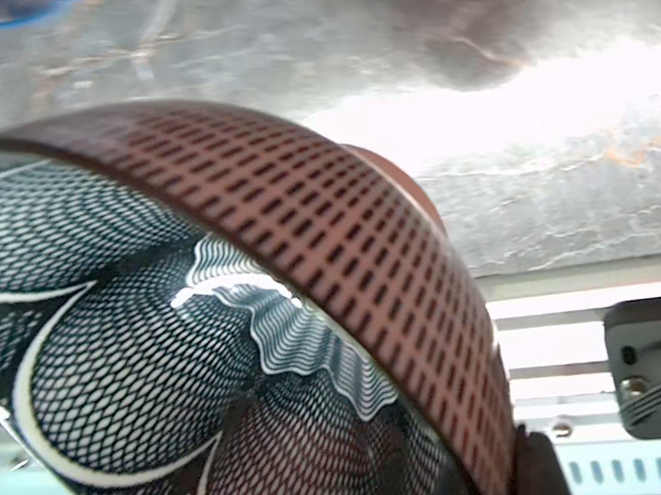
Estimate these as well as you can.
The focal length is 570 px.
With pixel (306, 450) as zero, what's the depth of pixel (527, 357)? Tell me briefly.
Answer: It's 4.0 inches deeper.
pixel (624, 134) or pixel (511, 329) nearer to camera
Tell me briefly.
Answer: Pixel (624, 134), I think.
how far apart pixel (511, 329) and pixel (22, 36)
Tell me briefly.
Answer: Roughly 9.0 inches.
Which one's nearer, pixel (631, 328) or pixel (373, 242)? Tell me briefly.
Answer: Pixel (373, 242) is closer.
